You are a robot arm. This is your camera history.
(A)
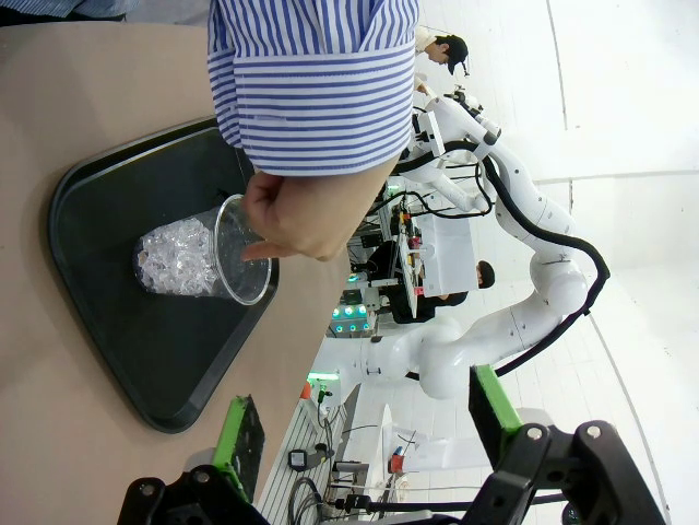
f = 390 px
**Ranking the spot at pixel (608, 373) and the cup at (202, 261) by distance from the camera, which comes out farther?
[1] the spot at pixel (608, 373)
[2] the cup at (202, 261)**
[1] the spot at pixel (608, 373)

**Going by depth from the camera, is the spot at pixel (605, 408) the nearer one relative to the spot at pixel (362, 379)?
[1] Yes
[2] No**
[2] No

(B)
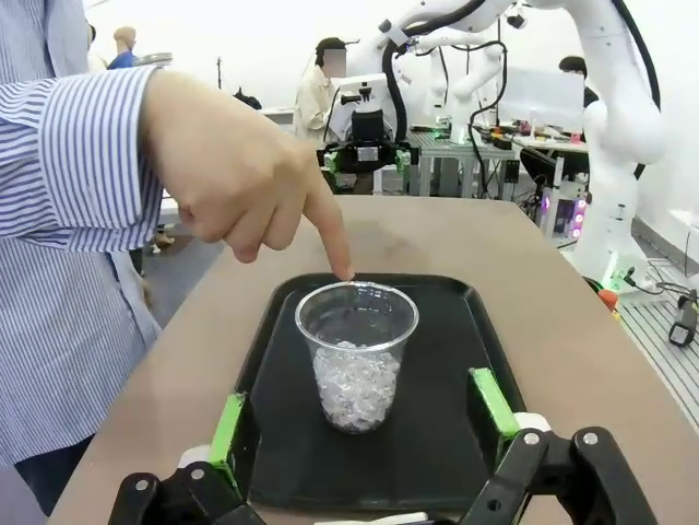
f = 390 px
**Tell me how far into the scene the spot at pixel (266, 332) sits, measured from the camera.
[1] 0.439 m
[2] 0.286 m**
[1] 0.439 m

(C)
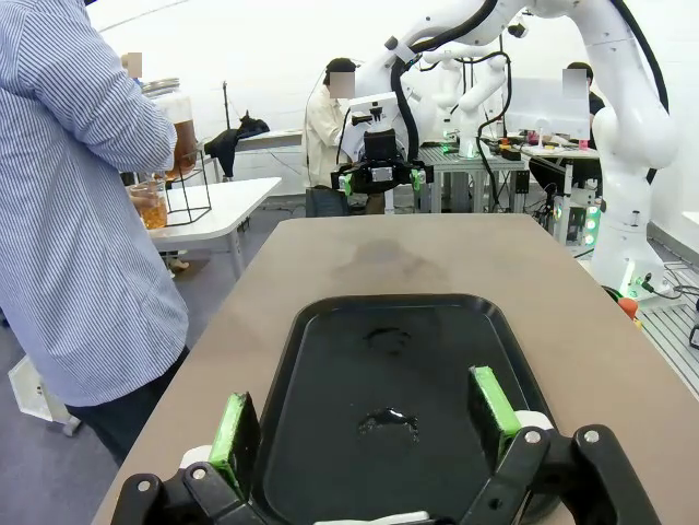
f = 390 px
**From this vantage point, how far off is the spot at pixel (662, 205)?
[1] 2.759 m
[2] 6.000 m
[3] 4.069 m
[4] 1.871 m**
[1] 2.759 m

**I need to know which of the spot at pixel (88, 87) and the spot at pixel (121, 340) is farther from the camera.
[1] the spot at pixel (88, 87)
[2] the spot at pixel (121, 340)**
[2] the spot at pixel (121, 340)

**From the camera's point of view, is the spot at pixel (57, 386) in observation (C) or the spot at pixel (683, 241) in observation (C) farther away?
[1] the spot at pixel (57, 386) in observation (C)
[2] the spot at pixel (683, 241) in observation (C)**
[2] the spot at pixel (683, 241) in observation (C)

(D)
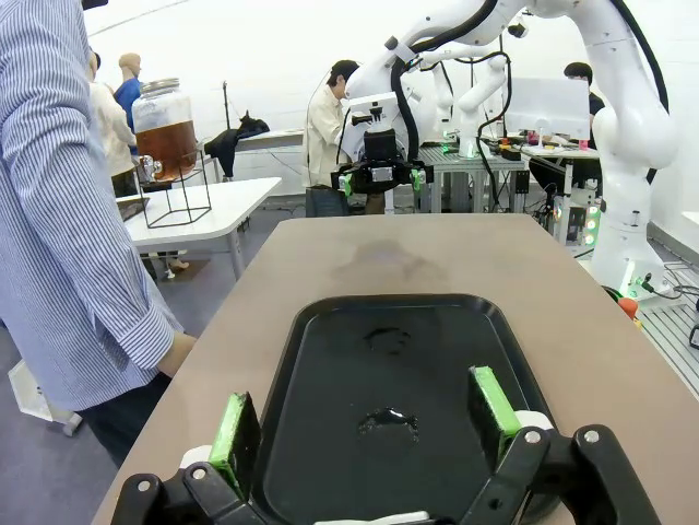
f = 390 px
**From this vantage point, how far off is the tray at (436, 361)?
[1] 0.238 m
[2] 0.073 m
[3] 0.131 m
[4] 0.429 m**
[4] 0.429 m

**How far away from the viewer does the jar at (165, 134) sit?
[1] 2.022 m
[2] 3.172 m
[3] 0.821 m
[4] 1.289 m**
[3] 0.821 m

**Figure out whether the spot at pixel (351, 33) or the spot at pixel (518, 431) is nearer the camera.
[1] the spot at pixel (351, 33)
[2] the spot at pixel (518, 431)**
[2] the spot at pixel (518, 431)

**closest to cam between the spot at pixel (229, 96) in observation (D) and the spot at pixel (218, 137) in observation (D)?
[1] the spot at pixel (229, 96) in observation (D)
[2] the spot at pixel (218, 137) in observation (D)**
[2] the spot at pixel (218, 137) in observation (D)

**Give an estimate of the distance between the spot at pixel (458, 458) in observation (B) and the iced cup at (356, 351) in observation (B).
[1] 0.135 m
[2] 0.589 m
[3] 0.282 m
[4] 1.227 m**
[1] 0.135 m

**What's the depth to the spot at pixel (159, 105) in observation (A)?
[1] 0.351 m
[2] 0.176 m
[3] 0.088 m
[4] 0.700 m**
[1] 0.351 m

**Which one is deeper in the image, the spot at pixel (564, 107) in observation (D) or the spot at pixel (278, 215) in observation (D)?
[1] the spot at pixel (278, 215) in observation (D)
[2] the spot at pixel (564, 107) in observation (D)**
[1] the spot at pixel (278, 215) in observation (D)

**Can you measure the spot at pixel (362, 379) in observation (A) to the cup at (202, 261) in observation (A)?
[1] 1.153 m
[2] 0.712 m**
[2] 0.712 m

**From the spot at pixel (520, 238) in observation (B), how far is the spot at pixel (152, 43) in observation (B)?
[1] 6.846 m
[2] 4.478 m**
[2] 4.478 m

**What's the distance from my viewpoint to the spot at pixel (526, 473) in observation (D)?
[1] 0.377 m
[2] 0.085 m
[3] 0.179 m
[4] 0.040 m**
[2] 0.085 m

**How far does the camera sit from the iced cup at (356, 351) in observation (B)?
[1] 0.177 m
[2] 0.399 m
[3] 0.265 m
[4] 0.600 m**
[3] 0.265 m

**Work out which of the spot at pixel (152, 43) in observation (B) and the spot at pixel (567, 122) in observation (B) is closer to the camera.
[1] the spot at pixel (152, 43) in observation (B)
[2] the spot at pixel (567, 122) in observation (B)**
[2] the spot at pixel (567, 122) in observation (B)

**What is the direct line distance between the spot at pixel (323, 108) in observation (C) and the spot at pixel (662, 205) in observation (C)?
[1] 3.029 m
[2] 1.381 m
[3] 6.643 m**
[1] 3.029 m

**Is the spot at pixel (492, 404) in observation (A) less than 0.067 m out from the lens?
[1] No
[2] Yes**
[1] No

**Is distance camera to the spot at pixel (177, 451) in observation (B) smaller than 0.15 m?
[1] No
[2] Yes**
[1] No

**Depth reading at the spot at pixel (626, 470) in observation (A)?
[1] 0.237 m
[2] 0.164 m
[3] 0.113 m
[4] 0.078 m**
[4] 0.078 m

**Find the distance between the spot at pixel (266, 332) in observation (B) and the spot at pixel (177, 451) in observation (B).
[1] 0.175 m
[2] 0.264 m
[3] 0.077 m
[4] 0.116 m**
[1] 0.175 m

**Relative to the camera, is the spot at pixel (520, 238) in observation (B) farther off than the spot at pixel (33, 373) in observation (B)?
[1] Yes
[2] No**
[1] Yes

